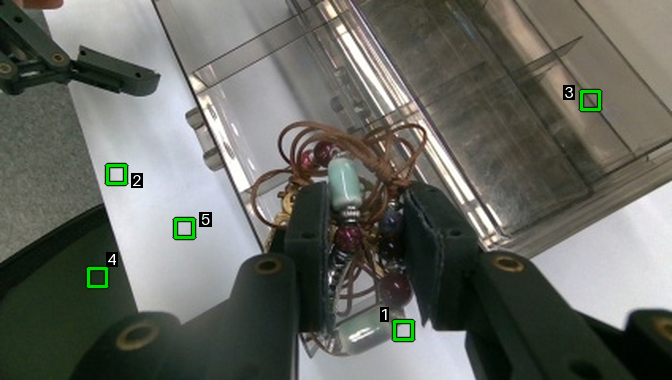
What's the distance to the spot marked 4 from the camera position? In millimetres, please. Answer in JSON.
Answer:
{"result_mm": 355}
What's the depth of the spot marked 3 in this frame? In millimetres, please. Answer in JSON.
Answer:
{"result_mm": 223}
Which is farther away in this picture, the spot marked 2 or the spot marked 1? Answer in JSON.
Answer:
{"result": "spot marked 2"}
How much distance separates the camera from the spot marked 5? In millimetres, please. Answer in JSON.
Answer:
{"result_mm": 251}
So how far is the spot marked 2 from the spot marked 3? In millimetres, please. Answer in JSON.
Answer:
{"result_mm": 341}
